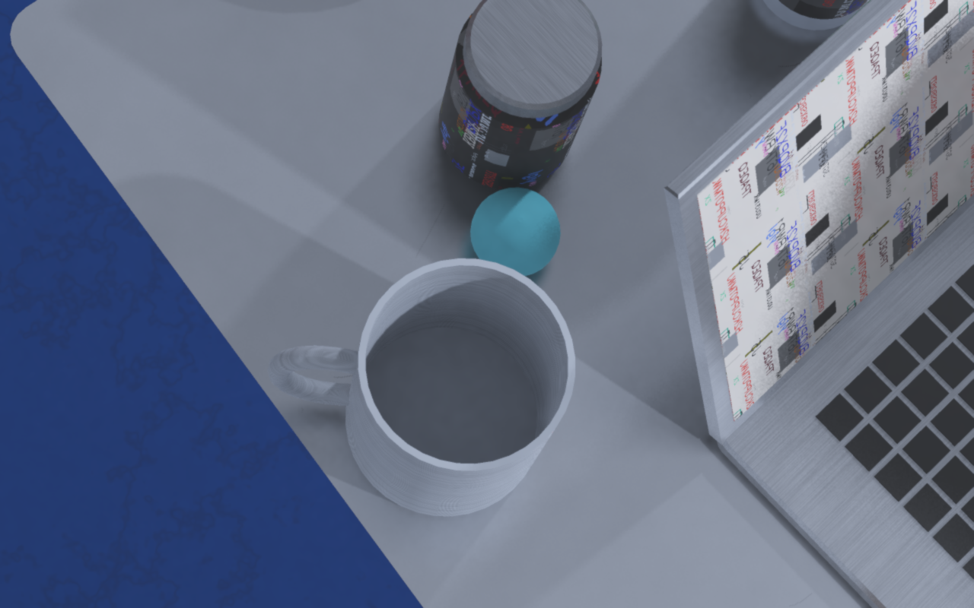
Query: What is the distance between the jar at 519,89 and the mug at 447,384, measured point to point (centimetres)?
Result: Around 15.4 cm
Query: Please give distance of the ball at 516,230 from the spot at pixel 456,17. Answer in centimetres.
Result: Around 12.6 cm
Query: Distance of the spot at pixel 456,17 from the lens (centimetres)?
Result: Around 118.3 cm
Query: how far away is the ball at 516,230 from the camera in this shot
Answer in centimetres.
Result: Around 111.7 cm
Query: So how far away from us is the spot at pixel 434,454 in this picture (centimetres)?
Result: Around 112.5 cm
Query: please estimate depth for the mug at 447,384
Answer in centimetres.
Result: Around 113.4 cm
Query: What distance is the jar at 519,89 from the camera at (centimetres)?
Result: Around 105.4 cm
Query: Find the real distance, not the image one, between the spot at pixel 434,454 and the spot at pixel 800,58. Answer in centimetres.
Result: Around 26.5 cm
